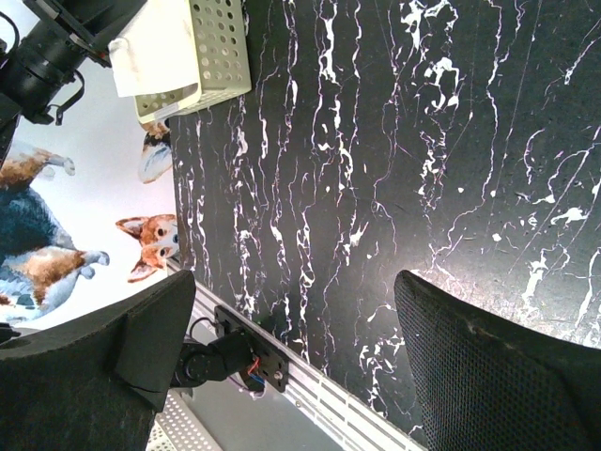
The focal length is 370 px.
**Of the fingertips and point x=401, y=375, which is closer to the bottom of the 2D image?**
Point x=401, y=375

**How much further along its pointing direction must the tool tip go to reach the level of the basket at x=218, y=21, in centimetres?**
Around 39 centimetres

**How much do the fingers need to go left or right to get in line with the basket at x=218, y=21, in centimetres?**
Left by 10 centimetres

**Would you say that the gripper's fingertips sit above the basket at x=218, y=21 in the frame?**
No

